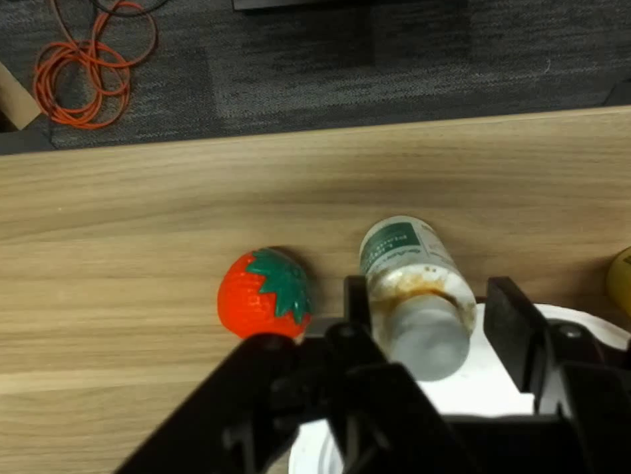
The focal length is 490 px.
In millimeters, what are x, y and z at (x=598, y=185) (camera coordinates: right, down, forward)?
(138, -25, 231)

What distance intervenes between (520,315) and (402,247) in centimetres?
6.2

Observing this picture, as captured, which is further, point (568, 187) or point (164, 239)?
point (164, 239)

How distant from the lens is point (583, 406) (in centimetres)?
8.8

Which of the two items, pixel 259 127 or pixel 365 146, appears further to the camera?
pixel 259 127

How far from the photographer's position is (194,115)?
52.53 inches

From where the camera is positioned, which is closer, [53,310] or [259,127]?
[53,310]

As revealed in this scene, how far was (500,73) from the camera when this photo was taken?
1242 millimetres

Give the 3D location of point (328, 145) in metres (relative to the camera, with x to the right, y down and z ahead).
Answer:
(0.006, -0.044, 0.235)

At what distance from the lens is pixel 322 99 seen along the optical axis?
1292mm

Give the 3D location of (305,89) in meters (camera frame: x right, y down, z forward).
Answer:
(-0.024, -0.387, 1.288)

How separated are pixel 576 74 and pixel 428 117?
392 mm

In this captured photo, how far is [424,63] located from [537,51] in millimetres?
287

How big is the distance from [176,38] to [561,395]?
1360 millimetres

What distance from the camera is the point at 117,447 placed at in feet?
0.95

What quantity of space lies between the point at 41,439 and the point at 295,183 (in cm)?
21.2

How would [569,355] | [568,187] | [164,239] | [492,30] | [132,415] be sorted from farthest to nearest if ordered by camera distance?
[492,30] → [132,415] → [164,239] → [568,187] → [569,355]

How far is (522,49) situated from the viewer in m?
1.22

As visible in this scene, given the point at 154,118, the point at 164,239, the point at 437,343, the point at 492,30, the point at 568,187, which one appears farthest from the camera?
the point at 154,118

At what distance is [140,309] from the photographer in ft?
0.87

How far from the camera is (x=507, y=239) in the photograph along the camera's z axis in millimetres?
242

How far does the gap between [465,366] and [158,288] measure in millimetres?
169

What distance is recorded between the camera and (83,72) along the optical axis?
1.32 m
